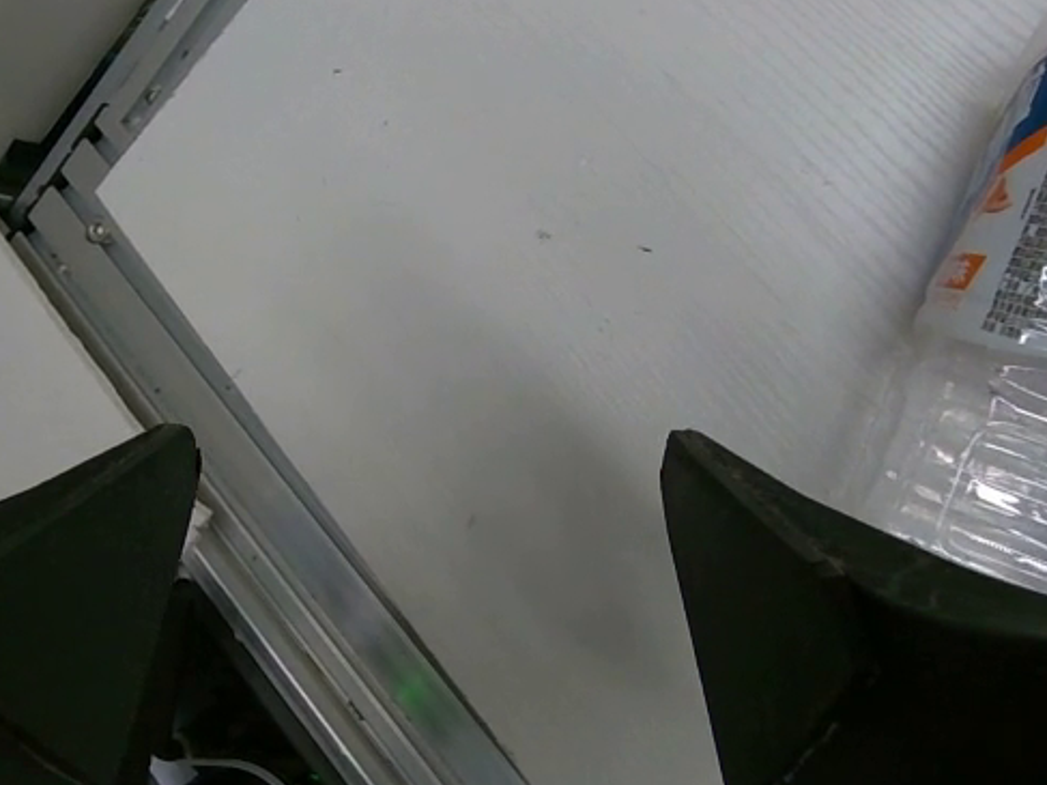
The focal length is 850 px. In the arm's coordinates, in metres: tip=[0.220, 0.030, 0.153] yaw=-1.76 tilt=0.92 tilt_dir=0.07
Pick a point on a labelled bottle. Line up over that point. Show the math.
Labelled bottle: at (1017, 435)
Going straight down, the gripper lands at: (583, 396)
Gap right in the picture: about 0.114 m
Gap up in the picture: about -0.004 m
Picture right, in the arm's axes = (cos(yaw), sin(yaw)) = (cos(-1.76), sin(-1.76)) = (-0.188, -0.982)
Picture up, in the arm's axes = (-sin(yaw), cos(yaw)) = (0.982, -0.188)
Move = gap right * picture right + gap up * picture up = 0.114 * (-0.188, -0.982) + (-0.004) * (0.982, -0.188) = (-0.025, -0.111) m
Target = tip + move = (0.220, 0.030) + (-0.025, -0.111) = (0.195, -0.081) m
Length of the move = sqrt((-0.025)^2 + (-0.111)^2) = 0.114 m
Lined up to begin with (within 0.02 m)? 0.114 >= 0.02, so no
